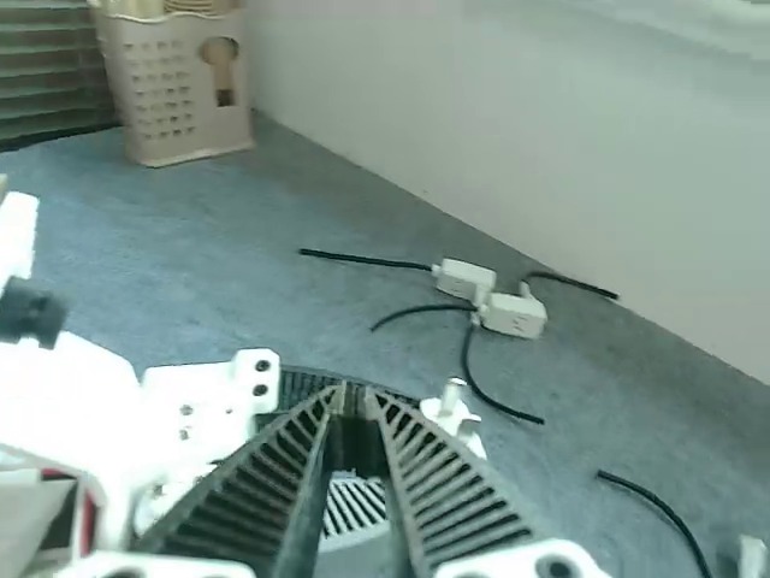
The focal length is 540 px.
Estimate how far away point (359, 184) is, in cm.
68.9
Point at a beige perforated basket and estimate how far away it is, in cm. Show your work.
Position in the image: (181, 84)
Opposite edges: (109, 84), (247, 75)
Span in pixels = √((247 − 109)² + (84 − 75)²) = 138 px
Actual span ≈ 16.1 cm
Depth = focal length × actual span / span in pixels = 540 × 16.1 / 138 = 63.0 cm
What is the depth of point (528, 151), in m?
0.58
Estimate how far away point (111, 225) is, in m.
0.56
